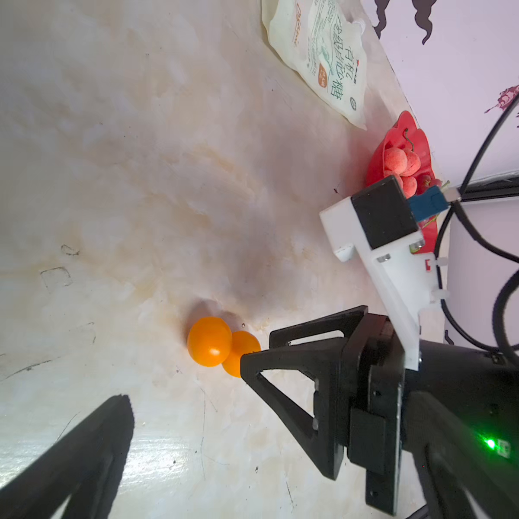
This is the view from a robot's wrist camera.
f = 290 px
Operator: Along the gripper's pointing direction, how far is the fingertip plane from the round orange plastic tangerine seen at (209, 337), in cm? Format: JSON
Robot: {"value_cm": 9.1}
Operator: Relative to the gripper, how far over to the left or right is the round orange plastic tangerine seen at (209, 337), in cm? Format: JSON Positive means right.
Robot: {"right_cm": -3.8}
